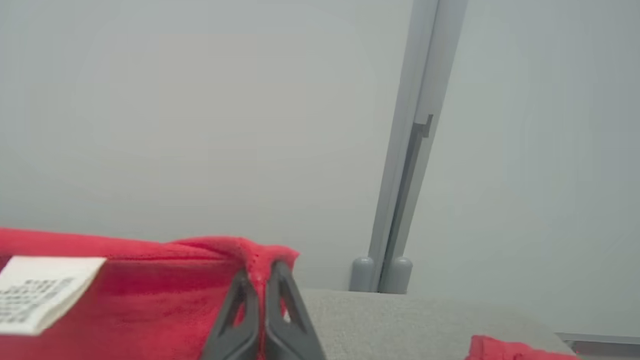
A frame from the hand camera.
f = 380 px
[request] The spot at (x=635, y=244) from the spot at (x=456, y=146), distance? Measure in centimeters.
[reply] It's about 39.4 centimeters.
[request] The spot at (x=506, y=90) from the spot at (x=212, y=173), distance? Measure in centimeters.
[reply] It's about 46.6 centimeters.
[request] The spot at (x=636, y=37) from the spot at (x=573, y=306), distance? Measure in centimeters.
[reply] It's about 49.2 centimeters.
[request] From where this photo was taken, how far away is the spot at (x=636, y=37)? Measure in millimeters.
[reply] About 598 millimeters from the camera.
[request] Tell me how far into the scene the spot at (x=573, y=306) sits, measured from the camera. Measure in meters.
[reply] Close to 0.800 meters.
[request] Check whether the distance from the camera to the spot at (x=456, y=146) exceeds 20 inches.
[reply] yep
